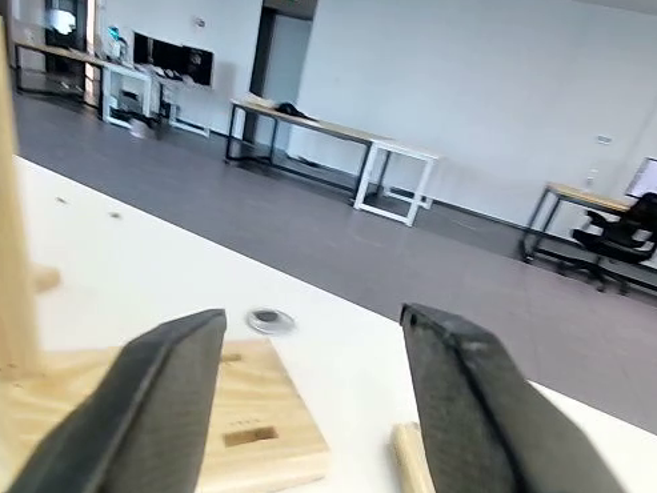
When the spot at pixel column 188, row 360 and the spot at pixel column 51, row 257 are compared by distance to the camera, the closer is the spot at pixel column 188, row 360.
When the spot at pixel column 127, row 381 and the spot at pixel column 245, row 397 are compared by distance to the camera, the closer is the spot at pixel column 127, row 381.
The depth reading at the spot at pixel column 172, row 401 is 6.9 centimeters.
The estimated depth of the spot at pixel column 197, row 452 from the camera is 8.0 centimeters.
